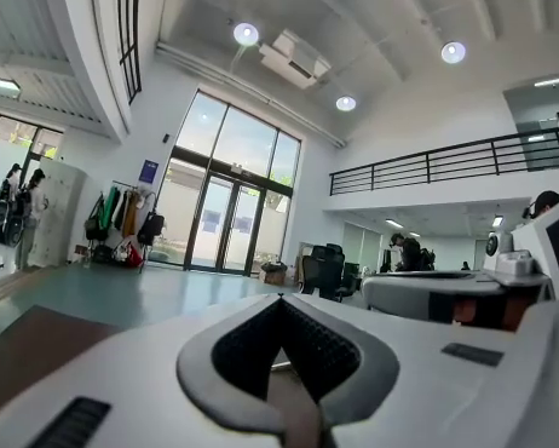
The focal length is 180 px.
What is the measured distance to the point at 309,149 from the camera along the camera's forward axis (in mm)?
5618

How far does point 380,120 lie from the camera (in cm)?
461.4

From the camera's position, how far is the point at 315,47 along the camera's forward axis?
346.1 cm

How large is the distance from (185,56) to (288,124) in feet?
11.08

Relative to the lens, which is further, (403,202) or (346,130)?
(346,130)

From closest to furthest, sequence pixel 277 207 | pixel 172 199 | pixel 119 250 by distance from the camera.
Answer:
pixel 119 250, pixel 172 199, pixel 277 207

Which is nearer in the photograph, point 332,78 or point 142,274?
point 142,274

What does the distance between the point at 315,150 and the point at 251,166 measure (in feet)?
7.69

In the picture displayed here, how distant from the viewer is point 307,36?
10.467 feet

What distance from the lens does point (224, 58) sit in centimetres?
368.0

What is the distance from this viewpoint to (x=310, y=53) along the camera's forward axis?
316.0 cm

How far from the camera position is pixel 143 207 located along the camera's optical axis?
311.9 cm

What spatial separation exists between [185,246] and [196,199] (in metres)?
1.15

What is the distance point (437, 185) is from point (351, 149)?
297.8cm

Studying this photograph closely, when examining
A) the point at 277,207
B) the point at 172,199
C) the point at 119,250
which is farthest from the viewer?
the point at 277,207

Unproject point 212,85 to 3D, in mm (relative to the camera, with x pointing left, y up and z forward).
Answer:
(1763, 3556, 3815)

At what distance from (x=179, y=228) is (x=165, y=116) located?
8.475 ft

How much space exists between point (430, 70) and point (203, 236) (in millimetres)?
7593

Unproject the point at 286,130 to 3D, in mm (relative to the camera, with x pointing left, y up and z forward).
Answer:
(-207, 2930, 5270)

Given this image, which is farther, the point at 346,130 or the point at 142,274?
the point at 346,130

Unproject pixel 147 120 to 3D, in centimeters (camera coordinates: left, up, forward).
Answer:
(290.4, 218.8, 309.6)

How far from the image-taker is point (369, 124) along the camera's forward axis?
4.92 metres

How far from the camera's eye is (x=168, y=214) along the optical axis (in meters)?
3.79
